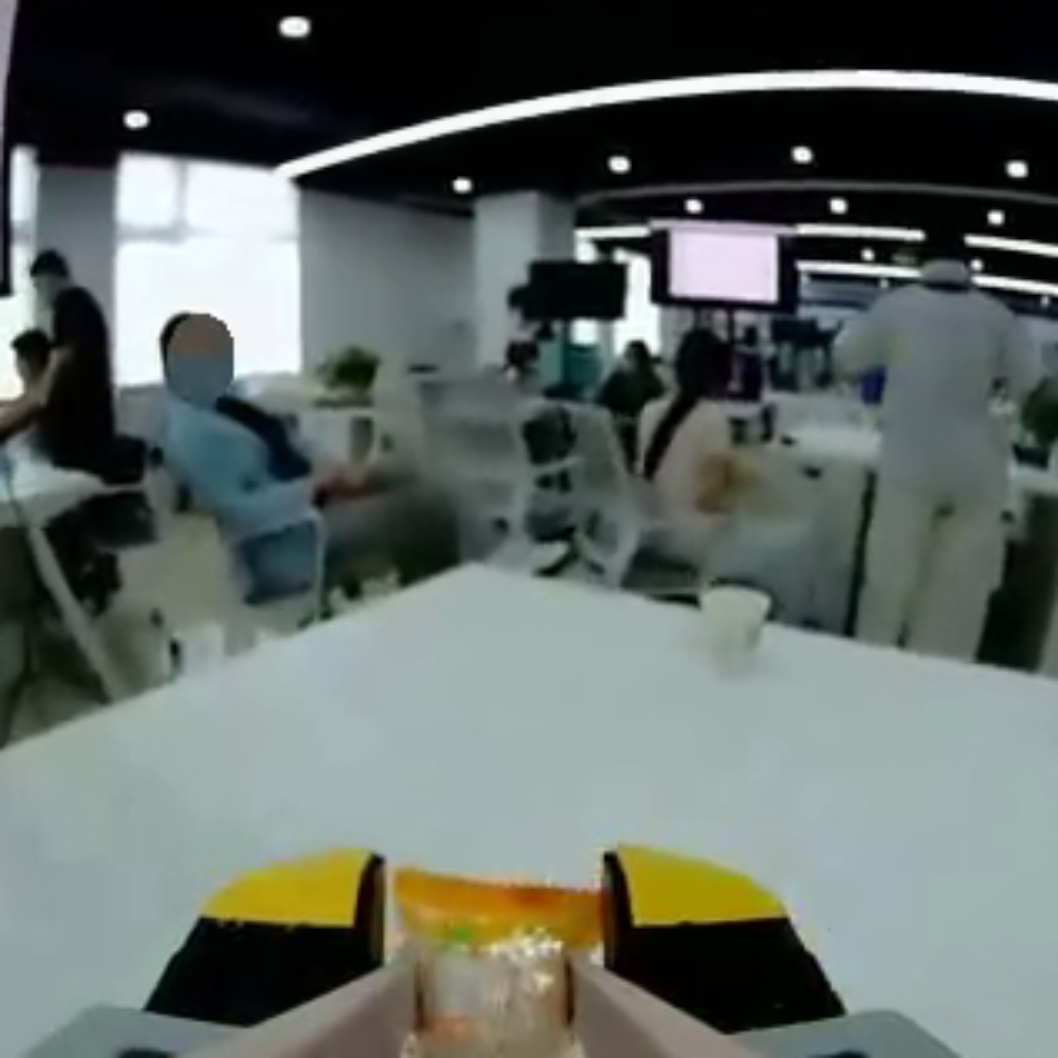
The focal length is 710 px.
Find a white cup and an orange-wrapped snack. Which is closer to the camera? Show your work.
White cup: pixel (732, 609), depth ~ 72.5 cm
Orange-wrapped snack: pixel (478, 959), depth ~ 9.7 cm
Comparison: 9.7 < 72.5
Closer to the camera: orange-wrapped snack
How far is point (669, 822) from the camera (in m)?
0.489
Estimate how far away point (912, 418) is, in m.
1.772
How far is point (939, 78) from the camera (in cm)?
242.8
